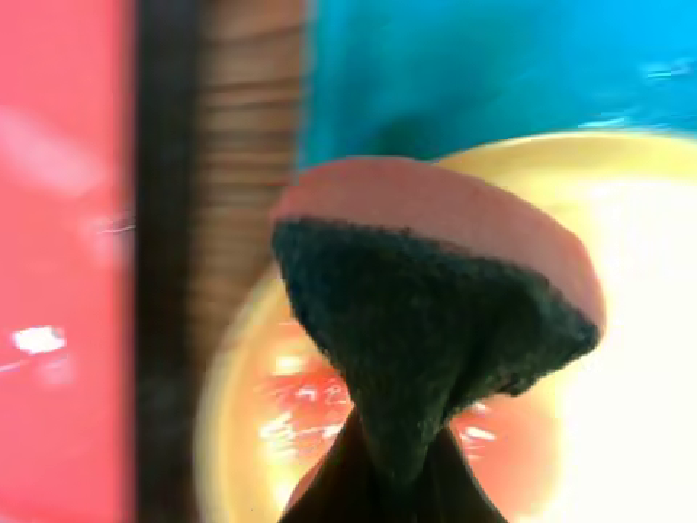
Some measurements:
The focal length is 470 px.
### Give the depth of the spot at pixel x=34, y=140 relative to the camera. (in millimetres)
160 millimetres

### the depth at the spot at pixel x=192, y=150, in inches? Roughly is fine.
6 inches

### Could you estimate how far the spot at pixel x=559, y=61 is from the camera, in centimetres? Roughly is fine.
12 centimetres

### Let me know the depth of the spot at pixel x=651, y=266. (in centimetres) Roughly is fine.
10 centimetres

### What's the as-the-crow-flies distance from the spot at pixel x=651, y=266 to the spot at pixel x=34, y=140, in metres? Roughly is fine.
0.18 metres

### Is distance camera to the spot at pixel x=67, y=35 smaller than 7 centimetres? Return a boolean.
False

